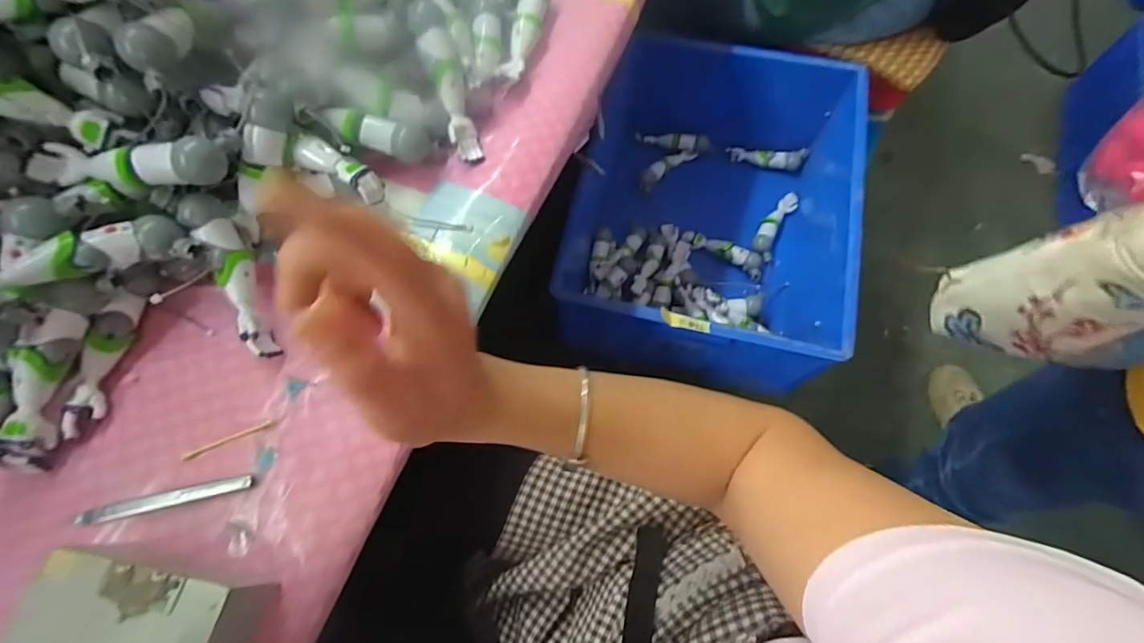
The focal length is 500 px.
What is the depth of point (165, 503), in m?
0.372
